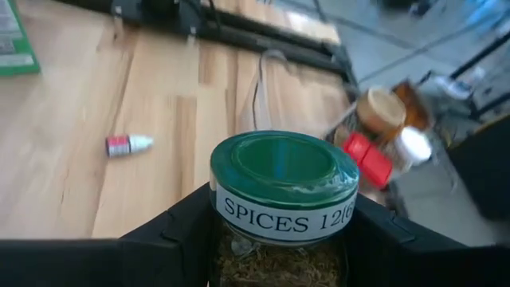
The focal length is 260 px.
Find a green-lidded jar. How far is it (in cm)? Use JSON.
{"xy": [285, 176], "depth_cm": 7.2}
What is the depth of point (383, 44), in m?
2.78
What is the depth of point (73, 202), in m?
0.25
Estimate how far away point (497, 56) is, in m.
2.77
